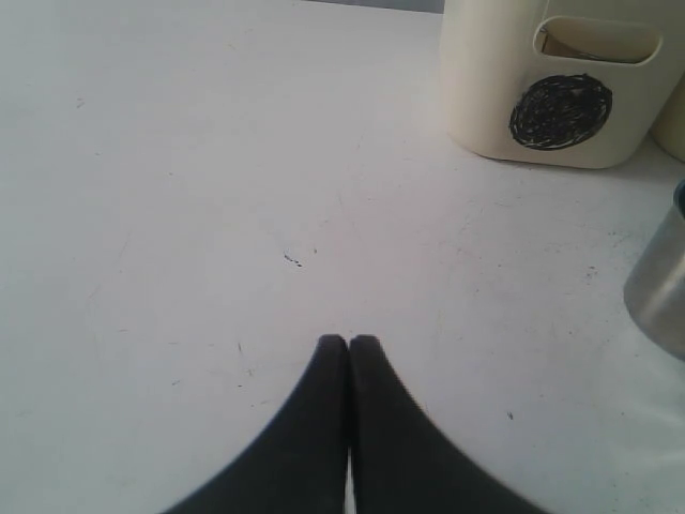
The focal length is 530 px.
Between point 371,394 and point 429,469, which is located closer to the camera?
point 429,469

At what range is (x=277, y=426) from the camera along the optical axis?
80 mm

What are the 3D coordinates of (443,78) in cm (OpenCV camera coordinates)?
(6.2, -9.2, 31.6)

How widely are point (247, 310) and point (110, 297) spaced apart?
0.06m

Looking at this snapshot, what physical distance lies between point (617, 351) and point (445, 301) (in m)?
0.07

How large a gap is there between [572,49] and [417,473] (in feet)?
0.78

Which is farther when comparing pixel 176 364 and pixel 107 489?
pixel 176 364

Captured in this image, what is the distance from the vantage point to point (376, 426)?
7.9cm

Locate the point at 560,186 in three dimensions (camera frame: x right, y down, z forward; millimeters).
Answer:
(125, -26, 301)

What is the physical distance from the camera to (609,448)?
0.603ft

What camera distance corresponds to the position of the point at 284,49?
433mm

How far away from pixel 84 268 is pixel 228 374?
8.8 cm

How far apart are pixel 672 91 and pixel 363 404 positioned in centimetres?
26.2

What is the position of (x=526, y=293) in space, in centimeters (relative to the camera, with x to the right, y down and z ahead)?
(8.3, 2.7, 23.7)

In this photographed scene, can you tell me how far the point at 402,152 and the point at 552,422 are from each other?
0.18 m

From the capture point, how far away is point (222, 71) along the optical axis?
0.40 meters

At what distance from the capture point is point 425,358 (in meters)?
0.21

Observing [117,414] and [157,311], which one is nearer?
[117,414]

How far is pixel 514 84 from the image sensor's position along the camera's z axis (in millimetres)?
266

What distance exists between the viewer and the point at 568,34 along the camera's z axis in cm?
24.3

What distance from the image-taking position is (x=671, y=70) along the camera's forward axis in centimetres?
25.0

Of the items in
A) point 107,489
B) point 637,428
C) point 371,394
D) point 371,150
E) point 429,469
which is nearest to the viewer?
point 429,469

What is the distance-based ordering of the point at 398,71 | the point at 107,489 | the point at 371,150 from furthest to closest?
the point at 398,71 > the point at 371,150 > the point at 107,489
